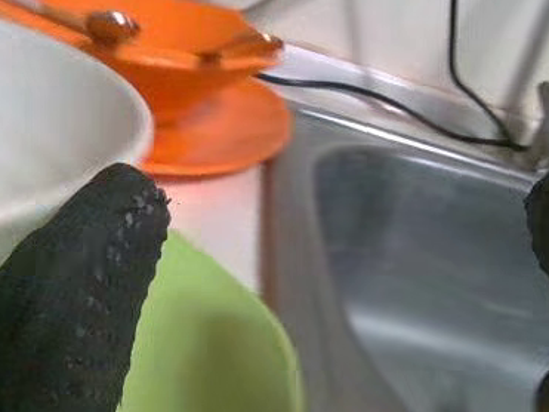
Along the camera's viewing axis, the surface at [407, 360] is 20.4 in out.
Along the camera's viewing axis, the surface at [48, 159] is 7.4 in out.
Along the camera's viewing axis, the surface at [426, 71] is 21.9 in out.
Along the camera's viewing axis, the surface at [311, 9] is 20.8 in out.
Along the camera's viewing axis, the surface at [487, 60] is 21.7 in out.
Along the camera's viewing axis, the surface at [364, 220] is 18.6 in out.
